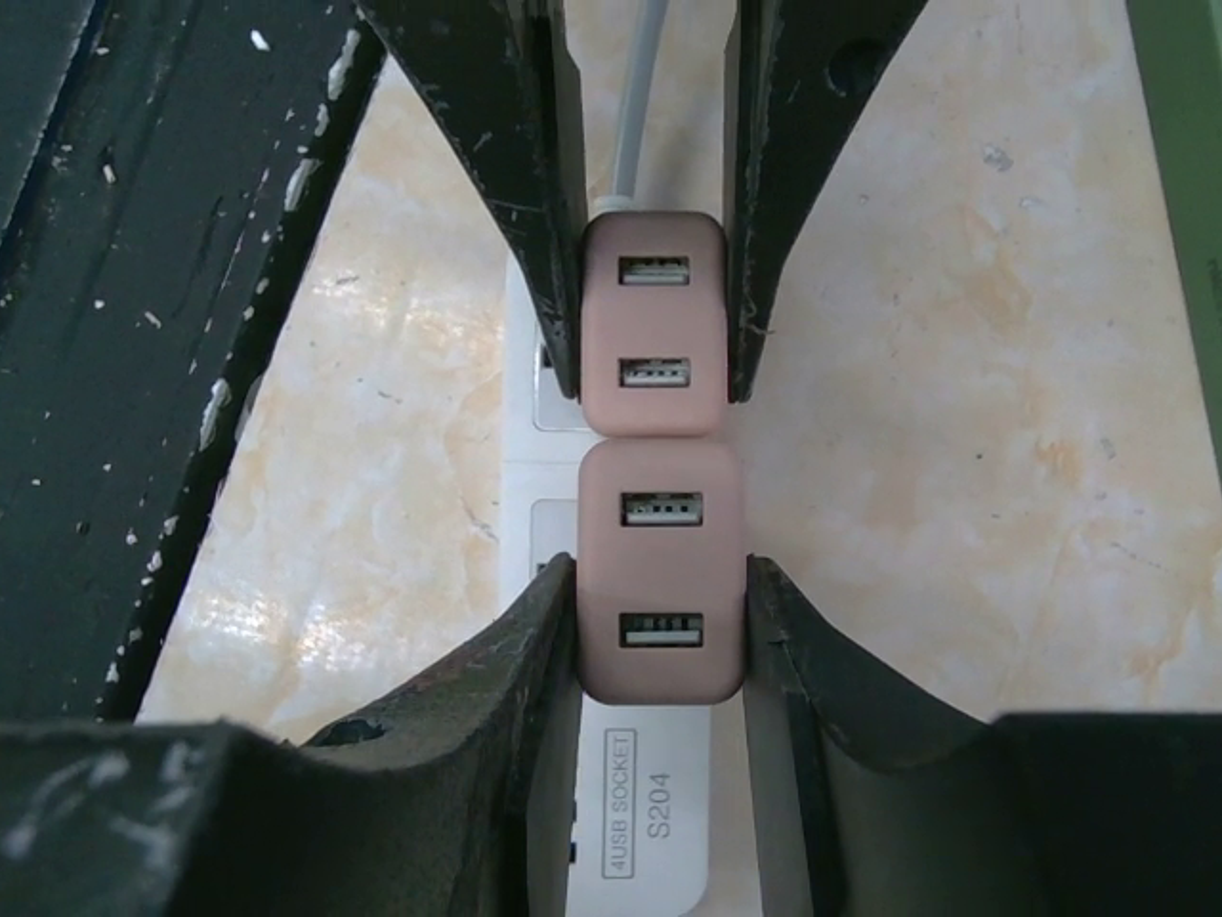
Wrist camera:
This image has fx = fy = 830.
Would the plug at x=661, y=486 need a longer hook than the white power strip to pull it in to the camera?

no

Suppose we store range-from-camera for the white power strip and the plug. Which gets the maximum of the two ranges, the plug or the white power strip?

the white power strip

